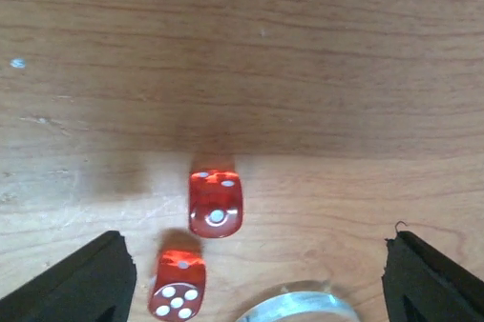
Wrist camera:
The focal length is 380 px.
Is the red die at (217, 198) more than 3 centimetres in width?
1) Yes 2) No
2)
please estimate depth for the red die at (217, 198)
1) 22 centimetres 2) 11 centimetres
2)
